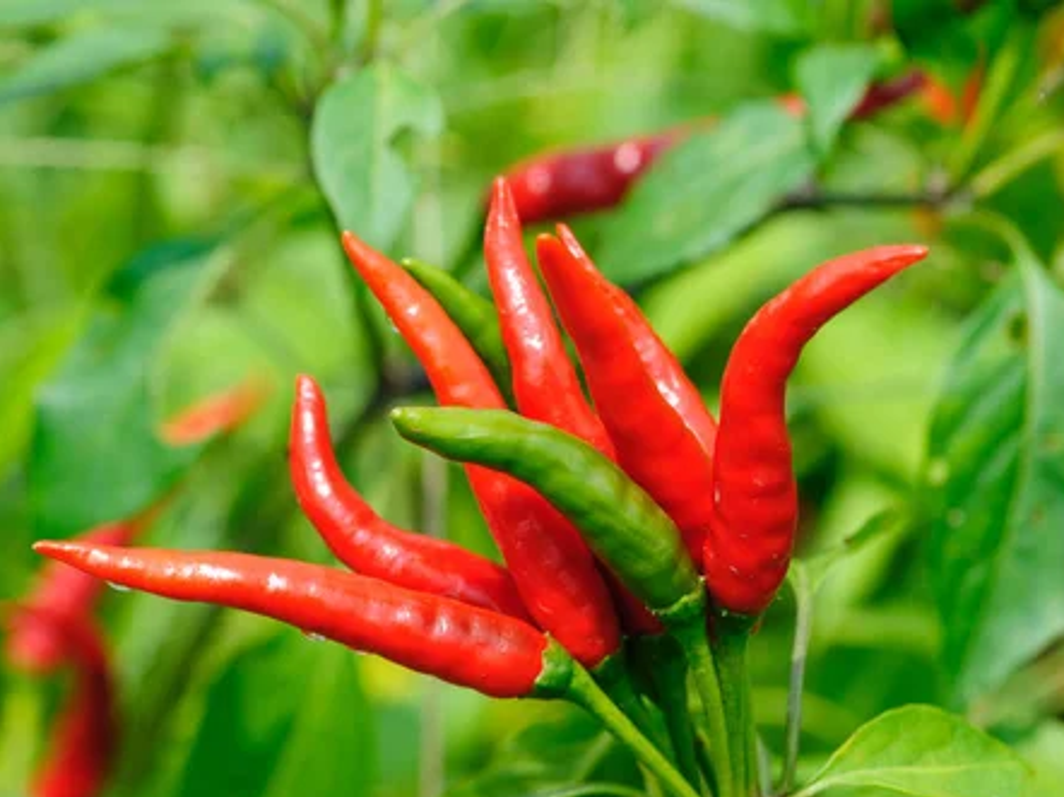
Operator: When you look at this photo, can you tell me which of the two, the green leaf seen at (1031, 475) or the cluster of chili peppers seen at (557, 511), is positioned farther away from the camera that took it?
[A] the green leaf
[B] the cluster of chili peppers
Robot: [A] the green leaf
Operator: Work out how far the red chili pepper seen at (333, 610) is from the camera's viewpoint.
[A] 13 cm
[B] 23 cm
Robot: [B] 23 cm
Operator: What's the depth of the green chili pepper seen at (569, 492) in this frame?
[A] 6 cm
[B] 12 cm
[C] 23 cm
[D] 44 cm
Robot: [C] 23 cm
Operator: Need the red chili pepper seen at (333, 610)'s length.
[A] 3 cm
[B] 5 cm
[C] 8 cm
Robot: [B] 5 cm
